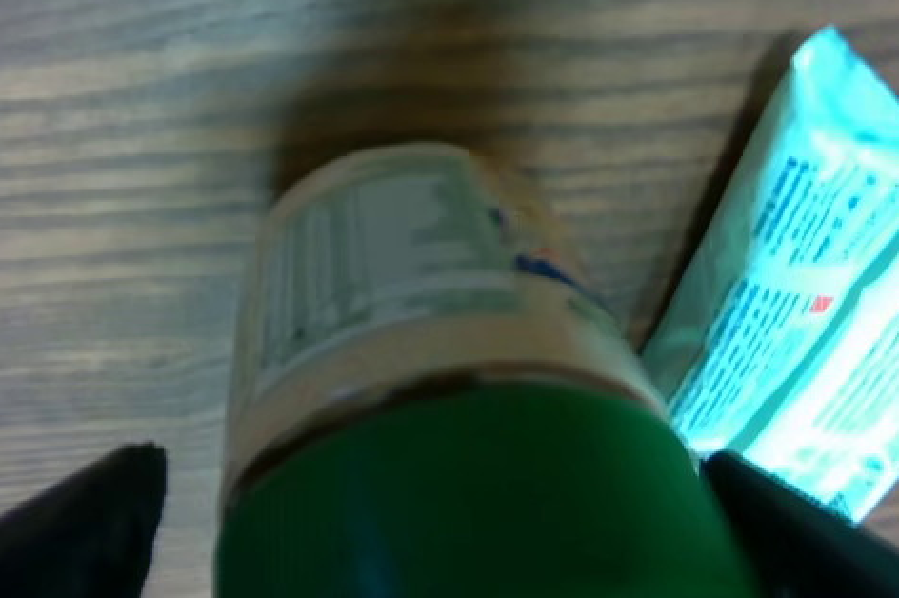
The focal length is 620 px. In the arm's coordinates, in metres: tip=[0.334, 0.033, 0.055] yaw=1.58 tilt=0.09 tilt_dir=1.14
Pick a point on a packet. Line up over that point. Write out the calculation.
Packet: at (859, 301)
Where the gripper would land: (413, 284)
Gap right in the picture ≈ 0.091 m
Gap up in the picture ≈ 0.008 m (measured in the arm's xy plane; from this camera angle, the point appears below the landing spot)
Picture right, in the arm's axes = (cos(yaw), sin(yaw)) = (cos(1.58), sin(1.58)) = (-0.009, 1.000)
Picture up, in the arm's axes = (-sin(yaw), cos(yaw)) = (-1.000, -0.009)
Move = gap right × picture right + gap up × picture up = 0.091 × (-0.009, 1.000) + 0.008 × (-1.000, -0.009) = (-0.009, 0.091) m
New position = tip + move = (0.334, 0.033) + (-0.009, 0.091) = (0.325, 0.124) m
Distance to move = √((-0.009)² + 0.091²) = 0.091 m
Already lined up (within 0.02 m)? 0.091 ≥ 0.02, so no
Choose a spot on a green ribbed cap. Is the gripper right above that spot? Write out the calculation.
Green ribbed cap: at (511, 490)
Where the gripper would land: (413, 284)
Gap right in the picture ≈ 0.006 m
Gap up in the picture ≈ 0.024 m (measured in the arm's xy plane; from this camera angle, the point appears below the landing spot)
Picture right, in the arm's axes = (cos(yaw), sin(yaw)) = (cos(1.58), sin(1.58)) = (-0.009, 1.000)
Picture up, in the arm's axes = (-sin(yaw), cos(yaw)) = (-1.000, -0.009)
Move = gap right × picture right + gap up × picture up = 0.006 × (-0.009, 1.000) + 0.024 × (-1.000, -0.009) = (-0.024, 0.006) m
New position = tip + move = (0.334, 0.033) + (-0.024, 0.006) = (0.310, 0.039) m
Distance to move = √((-0.024)² + 0.006²) = 0.025 m
Lined up (within 0.02 m)? 0.025 ≥ 0.02, so no
